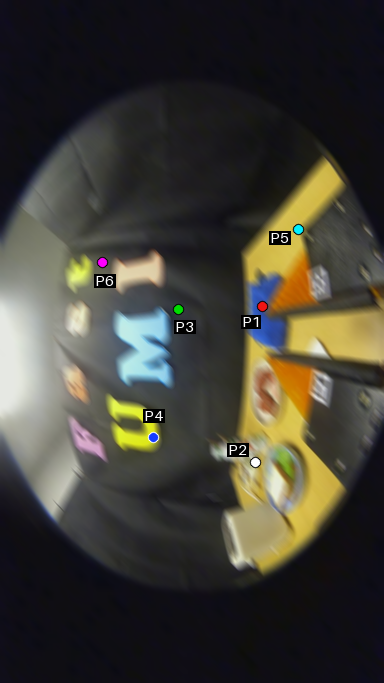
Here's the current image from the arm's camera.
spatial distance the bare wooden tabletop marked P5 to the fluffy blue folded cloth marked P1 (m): 0.239
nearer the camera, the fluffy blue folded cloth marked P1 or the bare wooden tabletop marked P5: bare wooden tabletop
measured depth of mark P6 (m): 0.753
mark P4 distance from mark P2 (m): 0.590
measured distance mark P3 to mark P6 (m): 0.579
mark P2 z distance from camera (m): 0.449
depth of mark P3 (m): 0.753
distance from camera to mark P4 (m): 0.756
